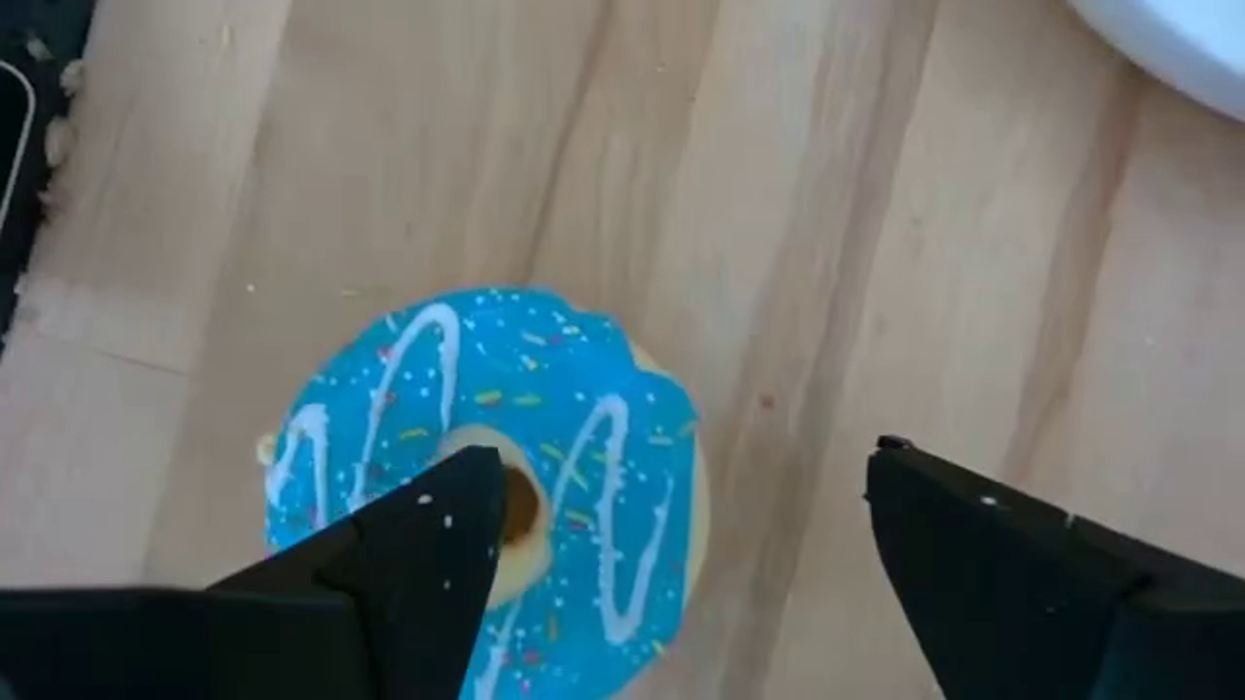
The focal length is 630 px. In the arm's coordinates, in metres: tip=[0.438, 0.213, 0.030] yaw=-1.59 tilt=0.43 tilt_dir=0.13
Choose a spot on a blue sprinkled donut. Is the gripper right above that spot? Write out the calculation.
Blue sprinkled donut: at (576, 424)
Spot straight below the gripper: (686, 460)
Offset right in the picture: about -0.019 m
Offset up in the picture: about 0.007 m
Picture right, in the arm's axes = (cos(yaw), sin(yaw)) = (cos(-1.59), sin(-1.59)) = (-0.019, -1.000)
Picture up, in the arm's axes = (-sin(yaw), cos(yaw)) = (1.000, -0.019)
Move = offset right * picture right + offset up * picture up = -0.019 * (-0.019, -1.000) + 0.007 * (1.000, -0.019) = (0.007, 0.019) m
Target = tip + move = (0.438, 0.213) + (0.007, 0.019) = (0.445, 0.232) m
Distance to move = sqrt(0.007^2 + 0.019^2) = 0.02025 m
Lined up (within 0.02 m)? 0.02025 >= 0.02, so no
